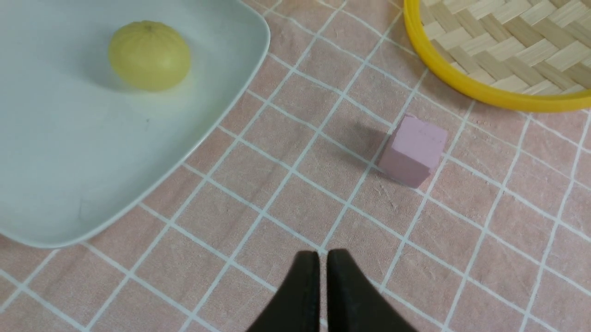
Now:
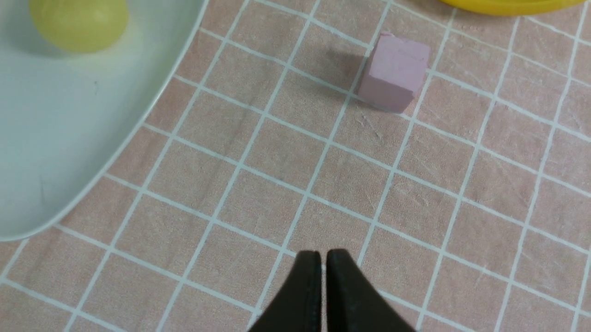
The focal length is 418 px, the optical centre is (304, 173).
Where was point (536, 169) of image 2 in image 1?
[539, 260]
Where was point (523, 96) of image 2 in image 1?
[529, 190]
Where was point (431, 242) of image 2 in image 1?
[434, 316]
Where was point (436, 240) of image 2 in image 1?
[440, 316]
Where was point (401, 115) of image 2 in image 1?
[416, 190]
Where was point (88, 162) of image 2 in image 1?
[127, 190]
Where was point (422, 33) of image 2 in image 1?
[441, 122]
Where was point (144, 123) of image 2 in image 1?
[183, 163]
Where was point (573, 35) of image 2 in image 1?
[577, 143]
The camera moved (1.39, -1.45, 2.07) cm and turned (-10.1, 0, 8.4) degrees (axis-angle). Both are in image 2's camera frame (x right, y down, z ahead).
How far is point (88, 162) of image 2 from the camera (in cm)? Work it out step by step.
Same point in image 1: (127, 190)
Lens distortion: small
Without the rotation = (127, 190) rotated by (10.1, 0, -8.4) degrees = (125, 142)
Disparity in x = 125 - 88 = 37 px
Pixels from centre = 125 - 304 = -179 px
Depth = (focal length * move right - pixels from centre * move ahead) / disparity = (418 * 1.39 - (-179) * 2.07) / 37 = (581.02 - (-370.53)) / 37 = 951.55 / 37 = 25.7 cm
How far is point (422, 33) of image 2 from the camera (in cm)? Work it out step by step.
Same point in image 1: (441, 122)
Lens distortion: small
Without the rotation = (441, 122) rotated by (10.1, 0, -8.4) degrees = (432, 24)
Disparity in x = 432 - 422 = 10 px
Pixels from centre = 432 - 304 = 128 px
Depth = (focal length * move right - pixels from centre * move ahead) / disparity = (418 * 1.39 - 128 * 2.07) / 10 = (581.02 - 264.96) / 10 = 316.06 / 10 = 31.6 cm
